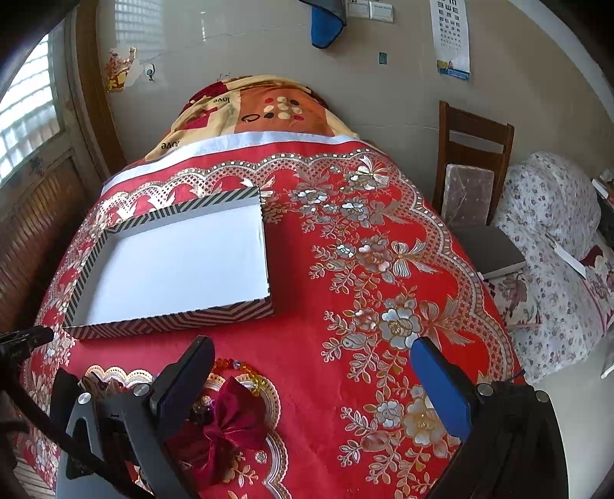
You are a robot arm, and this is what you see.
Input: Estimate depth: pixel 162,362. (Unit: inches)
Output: 8.4in.
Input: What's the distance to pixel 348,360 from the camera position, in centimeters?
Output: 21.6cm.
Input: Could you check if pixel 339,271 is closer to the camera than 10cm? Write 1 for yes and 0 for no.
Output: 0
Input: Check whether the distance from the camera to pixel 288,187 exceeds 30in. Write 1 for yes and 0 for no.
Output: 0
